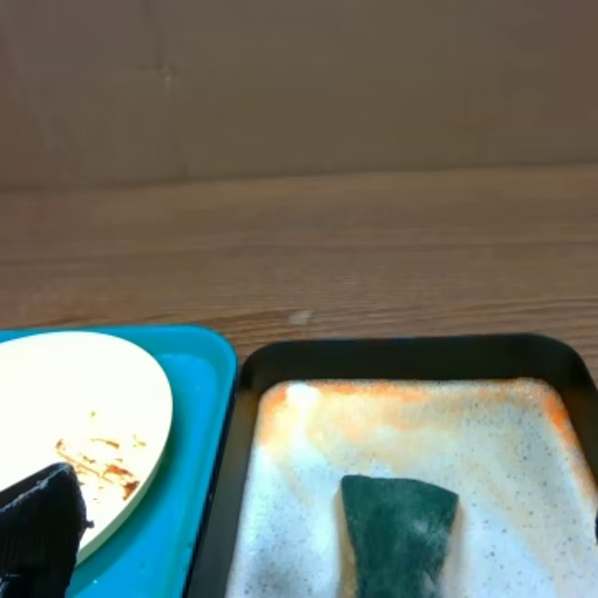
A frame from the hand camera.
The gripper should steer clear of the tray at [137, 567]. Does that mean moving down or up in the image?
Up.
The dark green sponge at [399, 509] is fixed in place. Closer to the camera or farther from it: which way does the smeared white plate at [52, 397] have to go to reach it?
Closer.
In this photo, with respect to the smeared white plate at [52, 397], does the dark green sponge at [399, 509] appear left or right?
Right.
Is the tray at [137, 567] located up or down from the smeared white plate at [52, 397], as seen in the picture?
Down.
